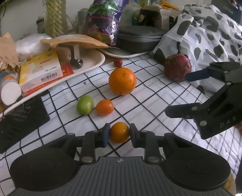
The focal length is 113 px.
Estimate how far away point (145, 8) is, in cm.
40.8
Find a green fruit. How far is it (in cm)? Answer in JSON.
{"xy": [85, 105], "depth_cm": 17.4}
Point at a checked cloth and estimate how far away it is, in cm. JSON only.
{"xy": [151, 105], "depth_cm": 21.2}
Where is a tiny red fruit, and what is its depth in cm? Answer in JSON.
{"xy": [117, 63], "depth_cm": 28.0}
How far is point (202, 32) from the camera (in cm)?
29.8
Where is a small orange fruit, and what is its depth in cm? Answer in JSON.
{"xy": [119, 132], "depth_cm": 14.6}
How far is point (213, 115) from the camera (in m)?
0.084
